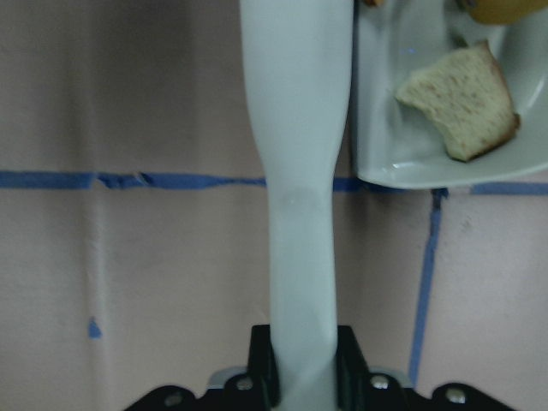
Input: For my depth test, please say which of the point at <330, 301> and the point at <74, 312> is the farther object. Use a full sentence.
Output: Of the two, the point at <330, 301> and the point at <74, 312>, the farther is the point at <74, 312>.
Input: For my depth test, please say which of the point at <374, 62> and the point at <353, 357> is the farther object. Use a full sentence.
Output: Of the two, the point at <374, 62> and the point at <353, 357>, the farther is the point at <374, 62>.
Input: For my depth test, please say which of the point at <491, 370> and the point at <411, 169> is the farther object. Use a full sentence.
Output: Of the two, the point at <491, 370> and the point at <411, 169>, the farther is the point at <491, 370>.
